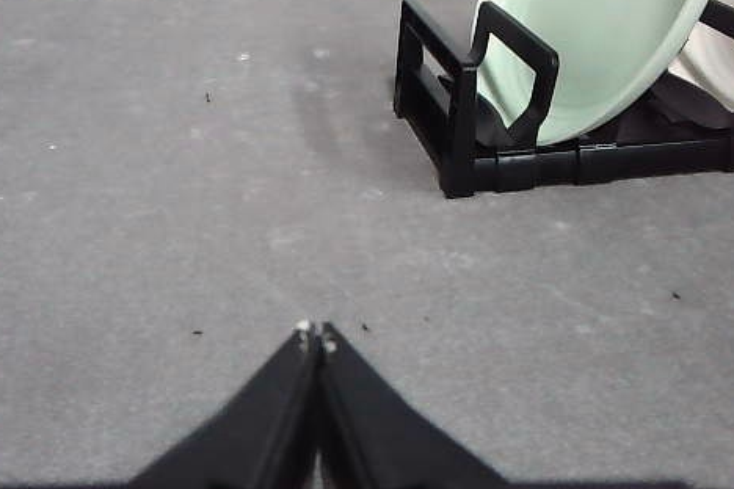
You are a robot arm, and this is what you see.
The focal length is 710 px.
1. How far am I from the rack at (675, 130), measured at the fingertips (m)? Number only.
0.401
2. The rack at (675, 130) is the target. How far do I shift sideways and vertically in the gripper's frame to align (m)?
0.228 right, 0.044 down
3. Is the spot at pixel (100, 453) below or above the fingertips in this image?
below
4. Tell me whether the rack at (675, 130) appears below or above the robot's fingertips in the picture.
above
